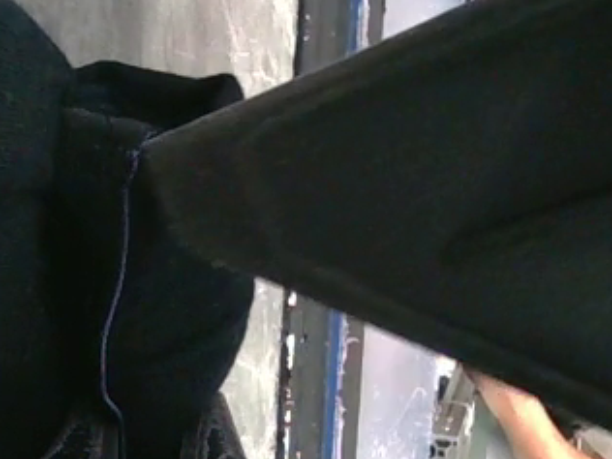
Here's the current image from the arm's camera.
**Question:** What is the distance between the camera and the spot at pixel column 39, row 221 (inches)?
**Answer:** 4.0 in.

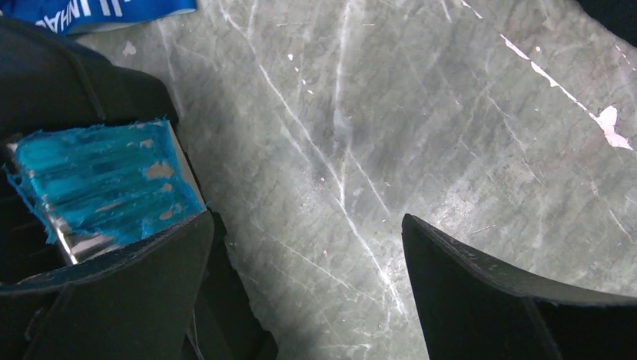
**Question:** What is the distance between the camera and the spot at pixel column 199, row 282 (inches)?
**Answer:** 5.3 in.

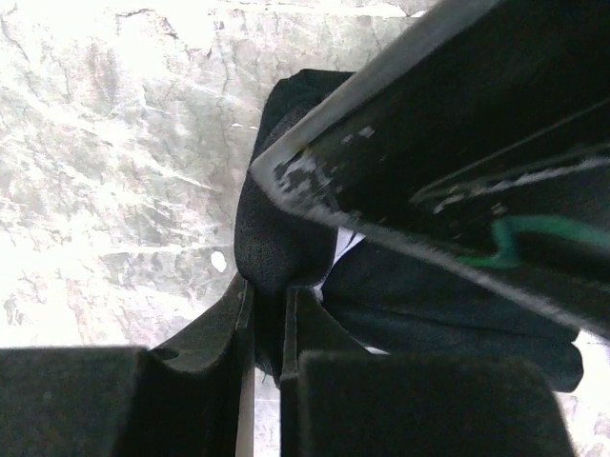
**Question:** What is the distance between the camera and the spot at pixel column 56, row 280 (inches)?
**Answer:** 5.9 in.

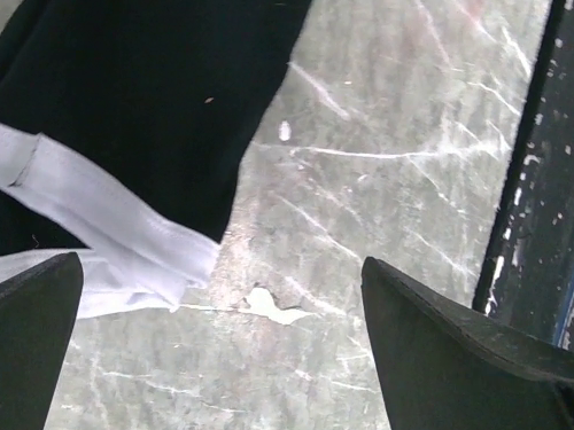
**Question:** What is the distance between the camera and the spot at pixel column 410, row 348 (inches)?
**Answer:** 4.3 in.

